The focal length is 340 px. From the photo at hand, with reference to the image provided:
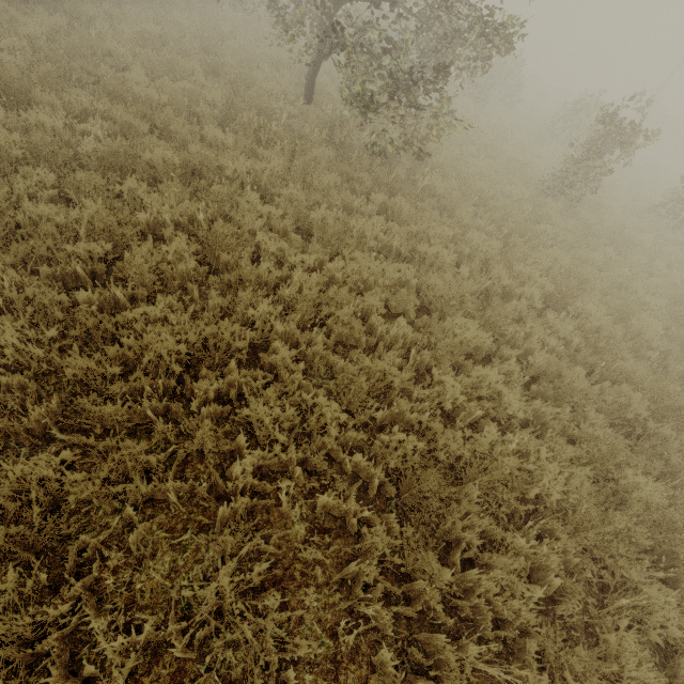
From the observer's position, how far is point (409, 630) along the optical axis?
9.15 feet

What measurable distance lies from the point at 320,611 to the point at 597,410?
4979mm

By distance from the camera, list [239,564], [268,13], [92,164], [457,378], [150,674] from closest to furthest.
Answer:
[150,674]
[239,564]
[457,378]
[92,164]
[268,13]

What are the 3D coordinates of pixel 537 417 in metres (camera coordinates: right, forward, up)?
(2.64, 4.63, -1.02)

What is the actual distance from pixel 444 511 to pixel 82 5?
47.7 feet

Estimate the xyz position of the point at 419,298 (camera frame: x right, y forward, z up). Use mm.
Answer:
(1290, 5695, 721)

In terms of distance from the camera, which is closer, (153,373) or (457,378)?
(153,373)

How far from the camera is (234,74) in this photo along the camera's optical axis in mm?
9852

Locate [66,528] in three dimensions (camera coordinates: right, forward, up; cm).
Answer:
(-196, 244, -133)

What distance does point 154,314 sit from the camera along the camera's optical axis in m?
3.69

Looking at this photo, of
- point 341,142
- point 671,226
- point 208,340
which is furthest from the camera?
point 671,226

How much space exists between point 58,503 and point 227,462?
1264 millimetres

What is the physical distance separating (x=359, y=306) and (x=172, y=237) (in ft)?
9.61

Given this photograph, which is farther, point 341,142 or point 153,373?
point 341,142

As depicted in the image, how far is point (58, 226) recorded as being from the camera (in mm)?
4309

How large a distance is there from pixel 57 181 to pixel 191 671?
19.3 ft

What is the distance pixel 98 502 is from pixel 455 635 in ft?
10.2

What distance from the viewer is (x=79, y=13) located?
928 cm

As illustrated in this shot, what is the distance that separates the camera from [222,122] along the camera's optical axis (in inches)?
310

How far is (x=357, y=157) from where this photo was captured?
7828 millimetres

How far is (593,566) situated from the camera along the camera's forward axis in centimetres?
338

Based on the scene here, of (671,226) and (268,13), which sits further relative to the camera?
(268,13)
